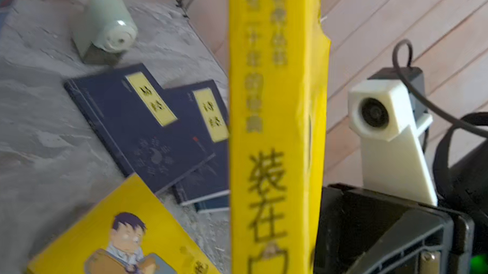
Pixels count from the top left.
In pixel coordinates with the origin at the top-left and y increasing downward, which has the smaller y value: the navy book at (148, 135) or the yellow book at (123, 269)?
Answer:
the navy book
Suppose the right side of the image were blacked out. Would the yellow book at (123, 269) be hidden?
Answer:
no
